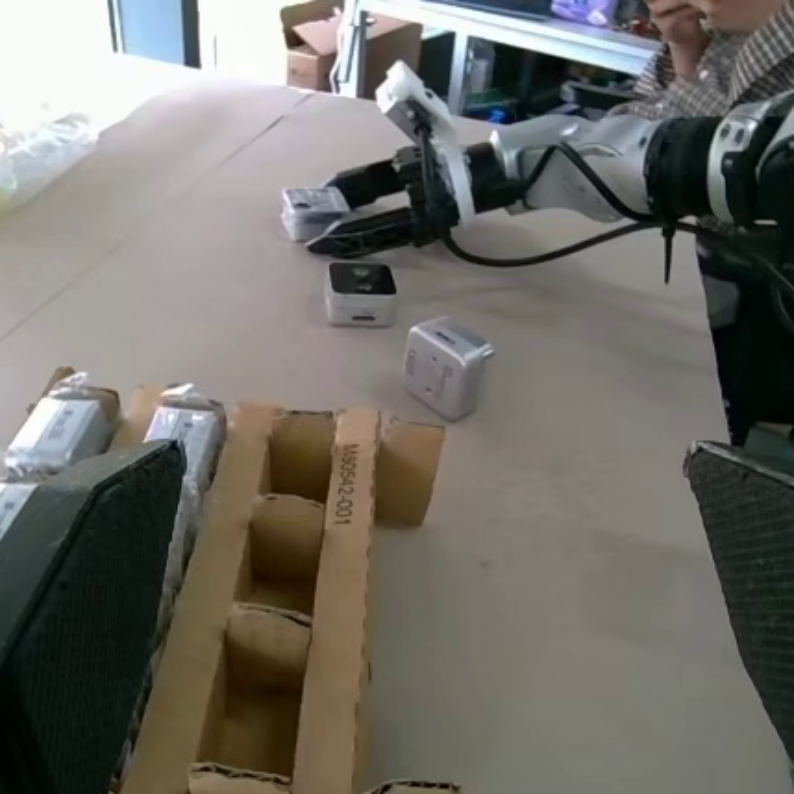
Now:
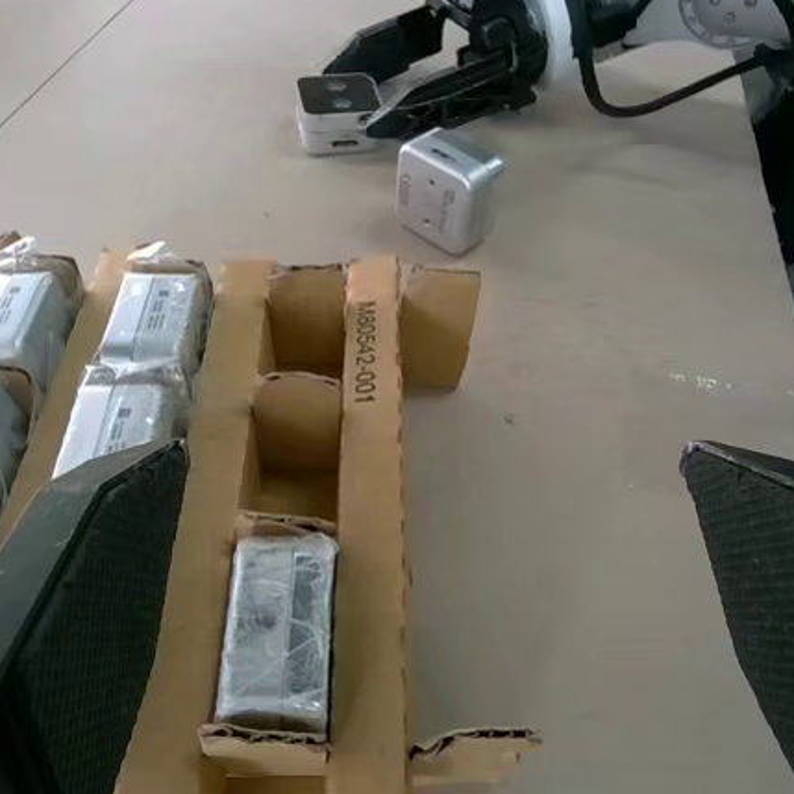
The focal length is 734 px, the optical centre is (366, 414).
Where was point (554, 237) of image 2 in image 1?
[522, 408]
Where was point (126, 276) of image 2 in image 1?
[159, 409]
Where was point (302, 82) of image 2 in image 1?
[333, 266]
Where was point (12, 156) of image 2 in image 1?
[80, 304]
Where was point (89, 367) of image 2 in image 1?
hidden
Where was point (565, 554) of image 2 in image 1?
[502, 671]
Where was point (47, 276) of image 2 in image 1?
[95, 404]
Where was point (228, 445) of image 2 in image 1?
[231, 550]
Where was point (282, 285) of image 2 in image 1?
[283, 426]
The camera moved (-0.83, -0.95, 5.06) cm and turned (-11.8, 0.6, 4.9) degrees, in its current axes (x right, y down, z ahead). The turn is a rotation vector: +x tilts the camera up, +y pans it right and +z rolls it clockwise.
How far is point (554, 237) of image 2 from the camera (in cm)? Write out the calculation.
Same point in image 1: (522, 408)
Lens distortion: small
Corrected for the turn = (522, 408) rotated by (11.8, -0.6, -4.9) degrees = (510, 241)
Parallax in x = 510 - 554 = -44 px
Pixels from centre = 510 - 366 = 144 px
Depth = (focal length * move right - pixels from centre * move ahead) / parallax = (734 * (-0.83) - 144 * 5.06) / (-44) = (-609.22 - 728.64) / (-44) = -1337.86 / (-44) = 30.4 cm
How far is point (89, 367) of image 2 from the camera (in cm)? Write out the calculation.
Same point in image 1: hidden, so can't triangulate
Depth ~ 19.6 cm
